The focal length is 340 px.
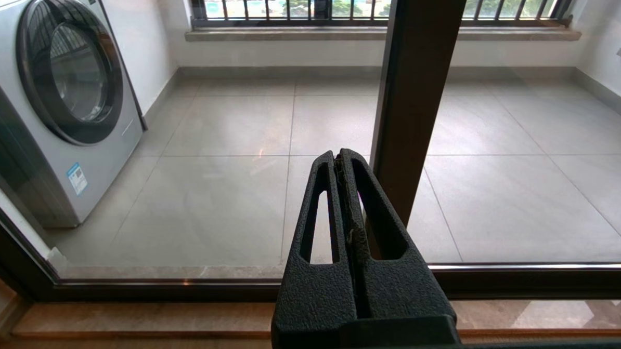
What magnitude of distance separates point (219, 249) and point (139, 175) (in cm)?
57.2

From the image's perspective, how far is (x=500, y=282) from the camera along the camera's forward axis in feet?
2.791

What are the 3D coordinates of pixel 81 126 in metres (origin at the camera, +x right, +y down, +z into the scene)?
(-0.760, -0.159, 1.087)

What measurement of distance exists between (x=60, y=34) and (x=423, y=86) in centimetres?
107.7

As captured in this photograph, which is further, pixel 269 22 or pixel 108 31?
pixel 269 22

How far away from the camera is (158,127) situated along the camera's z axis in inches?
66.56

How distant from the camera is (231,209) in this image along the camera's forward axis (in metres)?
1.298

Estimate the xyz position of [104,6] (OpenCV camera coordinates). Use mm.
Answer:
(-782, -637, 1233)

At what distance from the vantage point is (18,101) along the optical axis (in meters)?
0.871

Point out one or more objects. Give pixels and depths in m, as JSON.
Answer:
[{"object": "bottom track", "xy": [133, 287], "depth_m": 0.935}]

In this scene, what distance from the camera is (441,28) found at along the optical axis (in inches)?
17.45

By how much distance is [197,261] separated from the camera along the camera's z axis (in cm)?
112.5

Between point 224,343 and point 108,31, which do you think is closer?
point 224,343

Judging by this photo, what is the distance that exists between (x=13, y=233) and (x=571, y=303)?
143.9 cm

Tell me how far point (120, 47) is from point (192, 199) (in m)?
0.700

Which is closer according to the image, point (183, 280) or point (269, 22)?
point (183, 280)

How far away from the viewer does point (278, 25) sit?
2.073 metres

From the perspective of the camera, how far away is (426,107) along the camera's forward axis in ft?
1.707
